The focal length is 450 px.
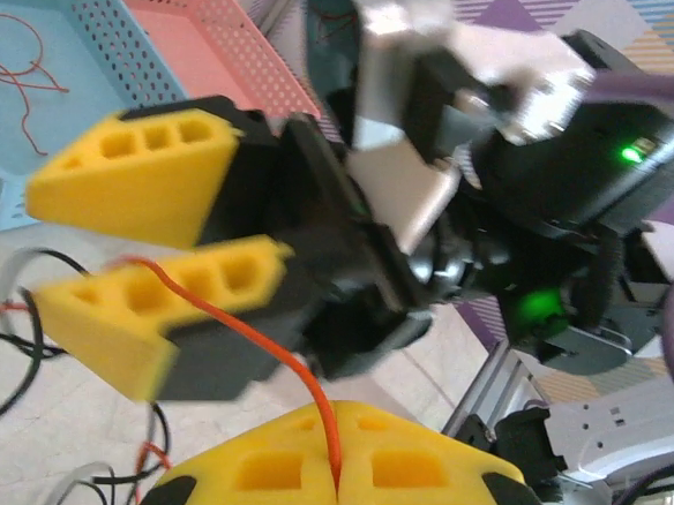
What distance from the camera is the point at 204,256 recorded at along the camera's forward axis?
11.5cm

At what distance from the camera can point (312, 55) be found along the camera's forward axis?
0.444ft

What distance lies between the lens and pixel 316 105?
0.626m

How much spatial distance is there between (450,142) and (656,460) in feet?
2.728

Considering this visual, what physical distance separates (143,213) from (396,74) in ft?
0.316

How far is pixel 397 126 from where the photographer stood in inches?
4.68

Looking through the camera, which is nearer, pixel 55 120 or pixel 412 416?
pixel 55 120

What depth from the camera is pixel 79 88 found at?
485 millimetres

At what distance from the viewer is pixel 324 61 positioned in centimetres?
12.9

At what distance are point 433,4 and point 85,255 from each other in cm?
38.8

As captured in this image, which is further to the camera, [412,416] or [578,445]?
[412,416]

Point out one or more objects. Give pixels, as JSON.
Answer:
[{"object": "red-orange cable", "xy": [317, 397]}]

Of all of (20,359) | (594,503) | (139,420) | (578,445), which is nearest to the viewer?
(20,359)

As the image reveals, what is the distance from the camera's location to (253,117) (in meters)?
0.162

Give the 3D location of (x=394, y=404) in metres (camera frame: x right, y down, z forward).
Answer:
(0.068, 0.180, 0.537)

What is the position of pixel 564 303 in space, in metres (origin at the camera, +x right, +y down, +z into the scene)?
(0.098, 0.022, 0.194)

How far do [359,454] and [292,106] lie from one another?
0.631 metres

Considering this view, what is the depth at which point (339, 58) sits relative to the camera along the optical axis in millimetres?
120
